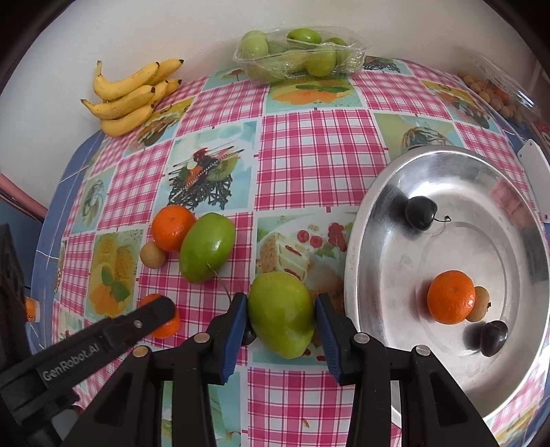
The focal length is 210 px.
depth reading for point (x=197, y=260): 139 mm
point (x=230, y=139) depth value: 211 mm
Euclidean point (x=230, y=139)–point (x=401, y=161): 175 mm
